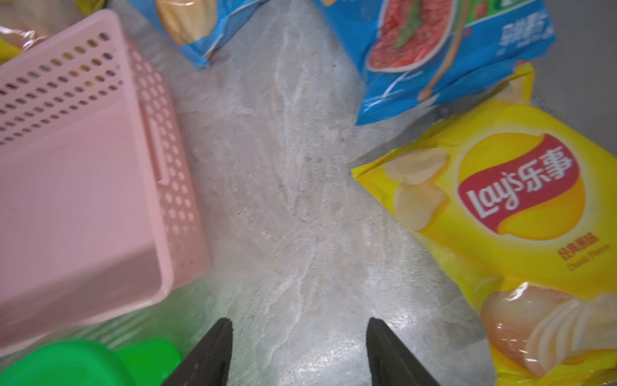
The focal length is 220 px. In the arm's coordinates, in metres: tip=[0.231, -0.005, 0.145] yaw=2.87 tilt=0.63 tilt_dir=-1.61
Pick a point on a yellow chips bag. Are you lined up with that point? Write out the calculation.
Yellow chips bag: at (500, 188)
Going straight down, the gripper lands at: (322, 274)
Gap right in the picture ~ 0.129 m
Gap up in the picture ~ 0.068 m
Picture right, in the arm's axes = (cos(yaw), sin(yaw)) = (cos(2.87), sin(2.87)) = (-0.963, 0.268)
Picture up, in the arm's axes = (-sin(yaw), cos(yaw)) = (-0.268, -0.963)
Move = gap right * picture right + gap up * picture up = 0.129 * (-0.963, 0.268) + 0.068 * (-0.268, -0.963) = (-0.142, -0.031) m
Goal = tip + move = (0.231, -0.005) + (-0.142, -0.031) = (0.089, -0.036) m
Length of the move = sqrt((-0.142)**2 + (-0.031)**2) = 0.145 m
Lined up (within 0.02 m)? 0.145 >= 0.02, so no
